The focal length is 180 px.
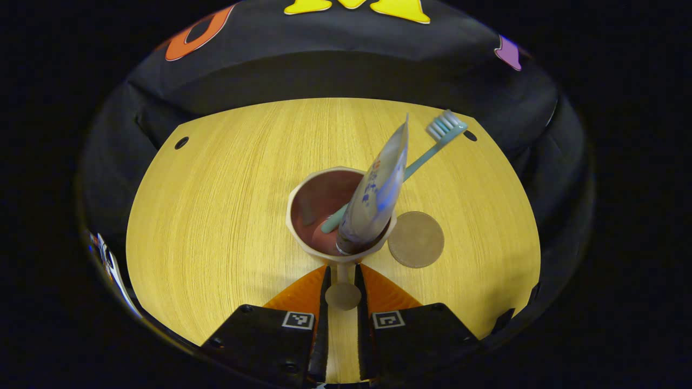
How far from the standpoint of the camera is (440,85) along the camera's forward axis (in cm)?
32.7

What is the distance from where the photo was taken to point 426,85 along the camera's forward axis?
13.32 inches

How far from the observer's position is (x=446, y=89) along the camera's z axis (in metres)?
0.339
